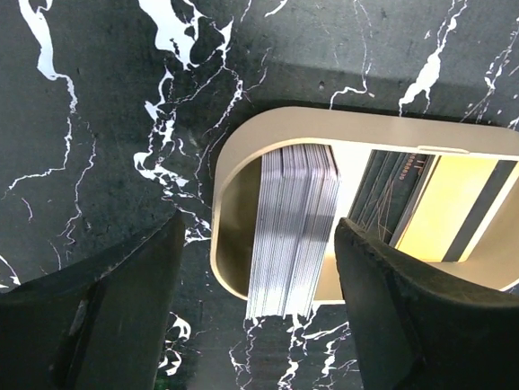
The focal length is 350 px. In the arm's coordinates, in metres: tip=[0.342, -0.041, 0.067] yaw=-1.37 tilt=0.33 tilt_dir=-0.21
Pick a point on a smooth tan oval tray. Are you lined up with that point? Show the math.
Smooth tan oval tray: pixel (516, 241)
Going straight down, the gripper lands at: (257, 221)
Gap right in the image: about 0.158 m
Gap up in the image: about -0.048 m
Image right, in the arm's axes = (cos(yaw), sin(yaw)) = (cos(-1.37), sin(-1.37)) = (0.199, -0.980)
Image up, in the arm's axes = (-sin(yaw), cos(yaw)) = (0.980, 0.199)
Move = gap right * image right + gap up * image up = 0.158 * (0.199, -0.980) + (-0.048) * (0.980, 0.199) = (-0.016, -0.164) m
Target = tip + move = (0.342, -0.041) + (-0.016, -0.164) = (0.326, -0.205) m
Length of the move = sqrt((-0.016)^2 + (-0.164)^2) = 0.165 m
Lined up (within 0.02 m)? 0.165 >= 0.02, so no
